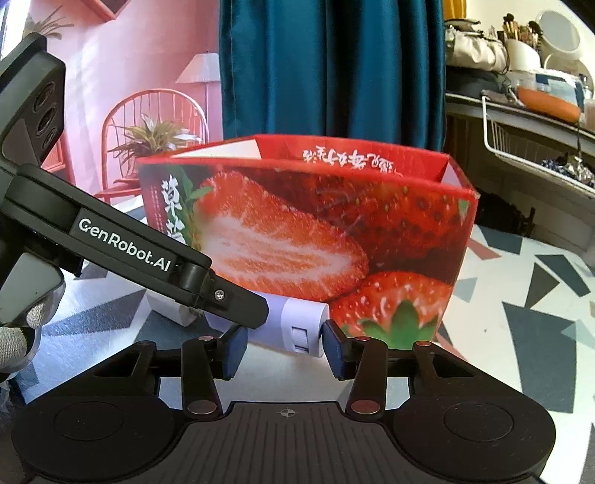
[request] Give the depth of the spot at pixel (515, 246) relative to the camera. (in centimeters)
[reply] 35.0 cm
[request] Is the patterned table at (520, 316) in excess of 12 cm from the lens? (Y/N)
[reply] Y
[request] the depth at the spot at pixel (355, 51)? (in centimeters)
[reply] 41.2 cm
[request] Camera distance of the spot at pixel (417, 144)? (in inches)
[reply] 19.1 in
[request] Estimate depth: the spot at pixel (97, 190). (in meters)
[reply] 0.822 m
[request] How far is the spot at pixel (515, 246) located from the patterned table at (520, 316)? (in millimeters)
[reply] 219 mm
